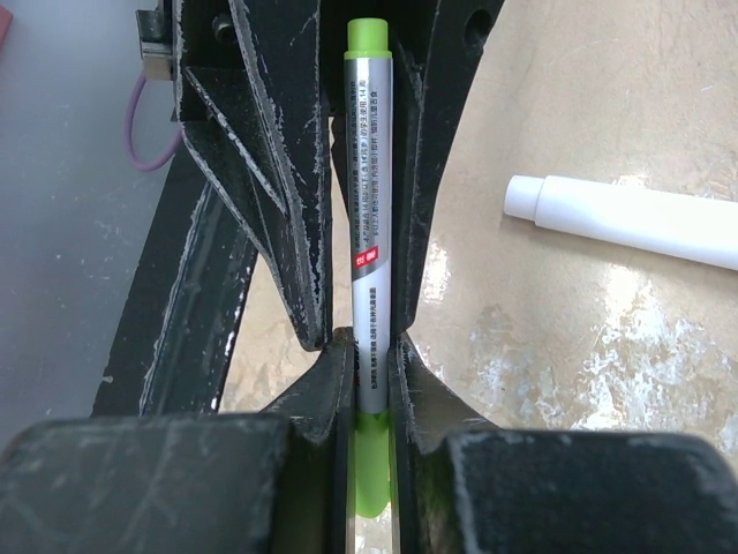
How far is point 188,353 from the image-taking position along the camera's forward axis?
0.34m

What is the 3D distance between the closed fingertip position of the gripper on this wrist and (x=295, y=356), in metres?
0.18

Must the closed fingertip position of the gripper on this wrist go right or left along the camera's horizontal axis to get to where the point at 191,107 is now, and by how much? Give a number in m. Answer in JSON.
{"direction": "left", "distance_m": 0.052}

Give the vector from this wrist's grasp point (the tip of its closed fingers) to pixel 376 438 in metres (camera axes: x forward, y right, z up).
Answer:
(-0.026, 0.001, -0.024)

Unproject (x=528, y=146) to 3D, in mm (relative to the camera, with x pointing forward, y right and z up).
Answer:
(304, 101, 93)

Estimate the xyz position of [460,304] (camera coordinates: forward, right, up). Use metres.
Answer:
(0.290, 0.053, -0.013)

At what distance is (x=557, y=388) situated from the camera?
258mm

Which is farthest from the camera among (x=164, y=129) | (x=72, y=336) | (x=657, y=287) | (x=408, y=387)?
(x=164, y=129)

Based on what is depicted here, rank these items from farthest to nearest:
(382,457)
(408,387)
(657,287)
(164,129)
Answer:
(164,129) → (657,287) → (382,457) → (408,387)

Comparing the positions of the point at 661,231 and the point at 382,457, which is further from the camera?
the point at 661,231

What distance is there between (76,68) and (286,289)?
1.755 feet

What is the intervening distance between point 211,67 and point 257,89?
39mm

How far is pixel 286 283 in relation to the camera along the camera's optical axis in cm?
11.7

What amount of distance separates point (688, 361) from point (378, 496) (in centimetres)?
20.1

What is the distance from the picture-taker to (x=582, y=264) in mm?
272

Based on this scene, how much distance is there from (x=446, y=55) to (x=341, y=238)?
0.24m

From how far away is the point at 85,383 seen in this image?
0.37m

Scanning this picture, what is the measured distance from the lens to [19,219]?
0.45 m

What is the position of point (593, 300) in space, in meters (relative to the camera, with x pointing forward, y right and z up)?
(0.264, 0.126, -0.010)

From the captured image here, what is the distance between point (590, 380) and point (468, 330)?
0.07 metres

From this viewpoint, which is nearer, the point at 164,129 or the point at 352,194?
the point at 352,194

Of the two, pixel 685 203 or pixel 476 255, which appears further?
pixel 476 255

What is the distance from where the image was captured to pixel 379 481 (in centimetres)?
12.7

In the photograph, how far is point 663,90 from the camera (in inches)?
11.17

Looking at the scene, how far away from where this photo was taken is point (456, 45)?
102 millimetres

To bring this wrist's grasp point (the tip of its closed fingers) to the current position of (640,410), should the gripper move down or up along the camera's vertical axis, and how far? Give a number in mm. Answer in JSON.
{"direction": "down", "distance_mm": 50}

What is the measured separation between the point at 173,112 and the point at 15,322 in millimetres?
242
